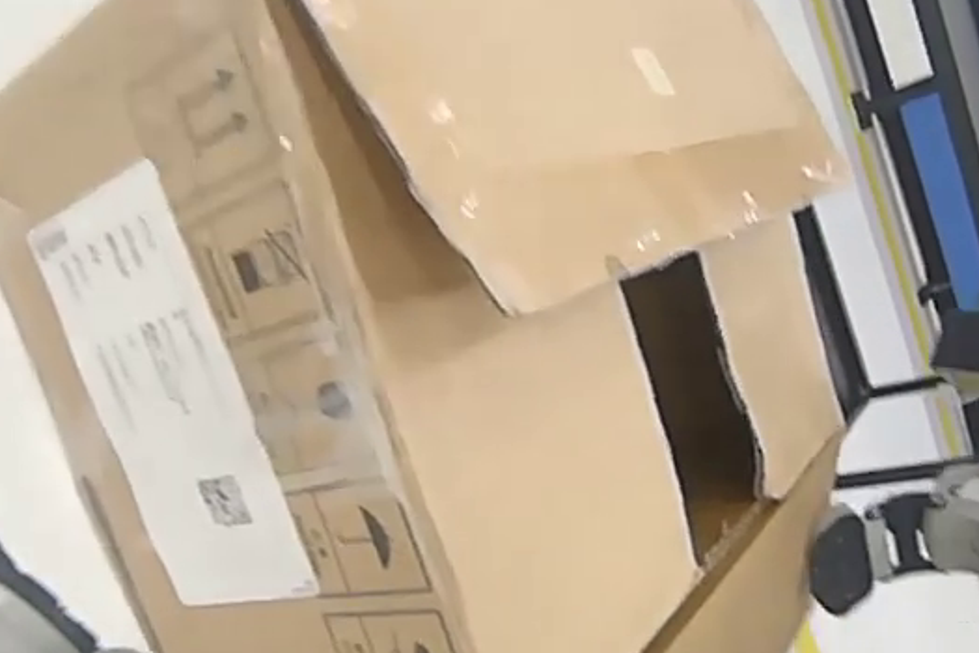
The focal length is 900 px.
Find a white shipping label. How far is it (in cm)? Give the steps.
Pixel: (116, 265)
Endpoints: (88, 195), (248, 601)
Span in pixels = √((248 - 88)² + (601 - 195)²) = 436 px
Physical span ≈ 12.6 cm
Depth = focal length × physical span / span in pixels = 900 × 12.6 / 436 = 26.0 cm
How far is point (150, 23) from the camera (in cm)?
21.1
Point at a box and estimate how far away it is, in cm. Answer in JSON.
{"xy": [390, 245], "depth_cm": 21.8}
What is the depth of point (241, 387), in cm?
24.0
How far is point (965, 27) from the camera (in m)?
1.073
